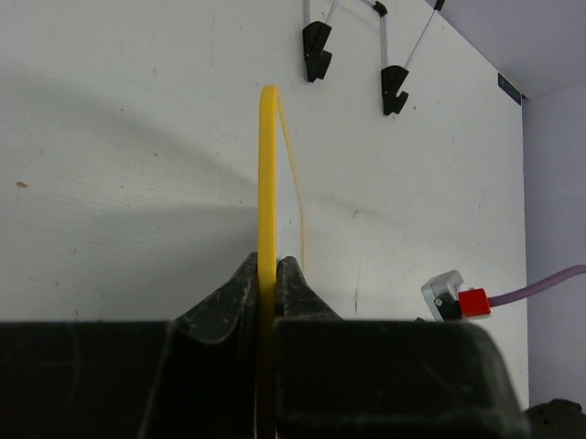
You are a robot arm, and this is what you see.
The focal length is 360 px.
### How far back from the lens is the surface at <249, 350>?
3.5 inches

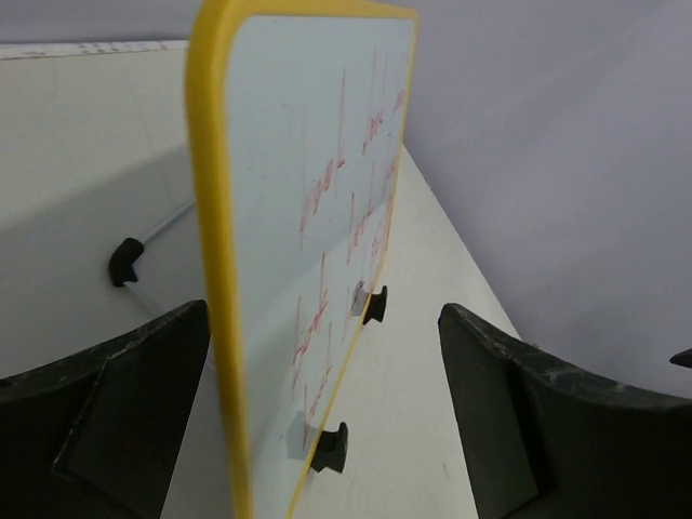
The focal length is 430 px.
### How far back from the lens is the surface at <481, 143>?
30.3 inches

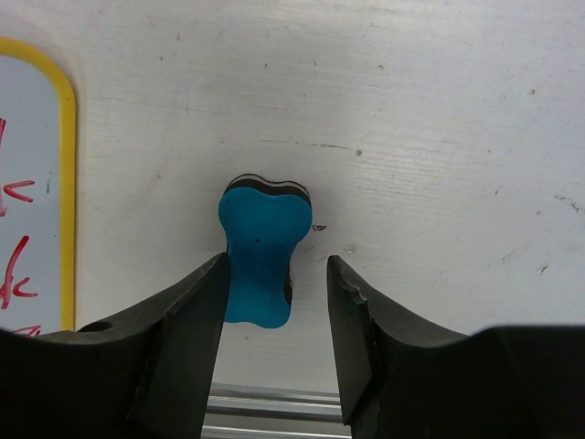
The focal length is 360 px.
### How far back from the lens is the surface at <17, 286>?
7.6 inches

